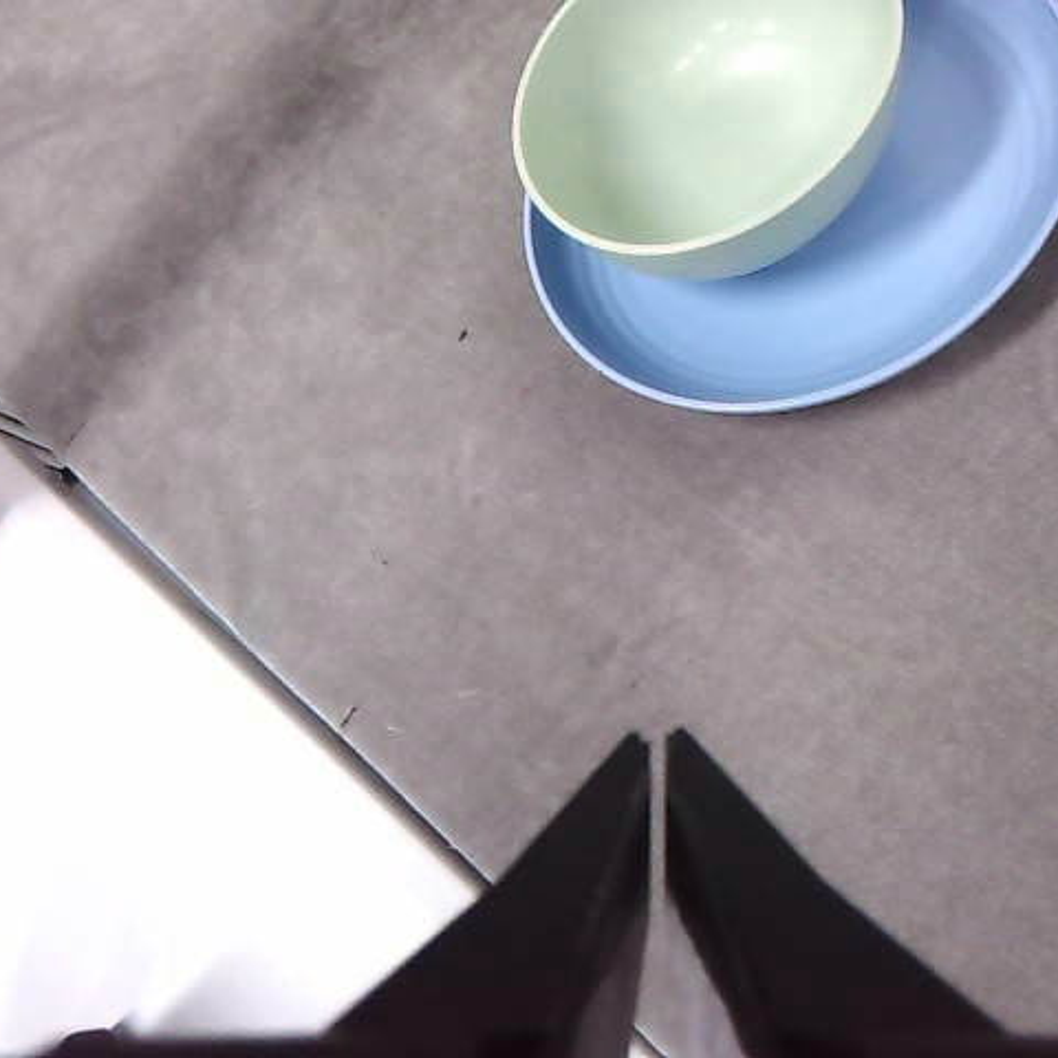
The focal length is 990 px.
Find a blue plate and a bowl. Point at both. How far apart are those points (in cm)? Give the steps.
Blue plate: at (959, 203), depth ≈ 34.3 cm
Bowl: at (695, 133), depth ≈ 39.0 cm
Difference in the image plane ≈ 9.9 cm
Depth difference = 39.0 - 34.3 = 4.7 cm
Distance = √(difference in the image plane² + depth difference²) = √(9.9² + 4.7²) = 11.0 cm
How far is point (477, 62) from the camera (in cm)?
45.4
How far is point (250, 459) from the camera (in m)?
0.429
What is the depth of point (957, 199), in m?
0.344
